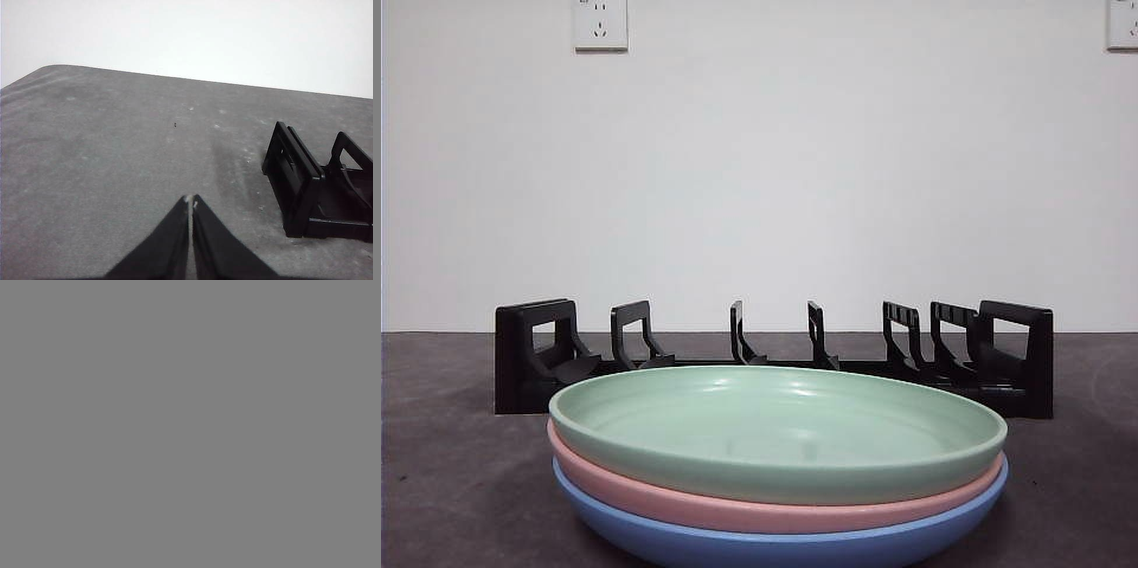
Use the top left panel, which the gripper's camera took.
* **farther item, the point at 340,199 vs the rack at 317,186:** the point at 340,199
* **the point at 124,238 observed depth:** 26 cm
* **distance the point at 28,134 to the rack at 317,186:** 39 cm
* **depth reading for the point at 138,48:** 68 cm
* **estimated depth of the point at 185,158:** 38 cm
